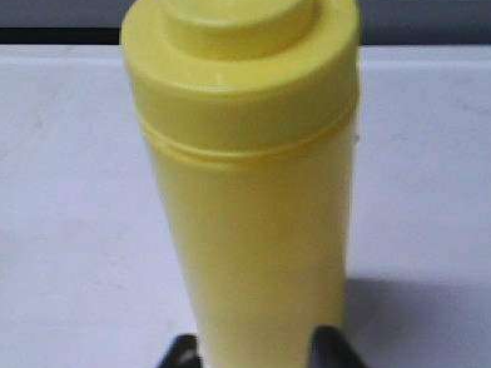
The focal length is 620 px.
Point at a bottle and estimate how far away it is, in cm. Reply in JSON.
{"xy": [239, 46], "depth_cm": 14.3}
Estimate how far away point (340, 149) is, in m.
0.167
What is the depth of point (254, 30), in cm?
14.0
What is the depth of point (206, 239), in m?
0.183
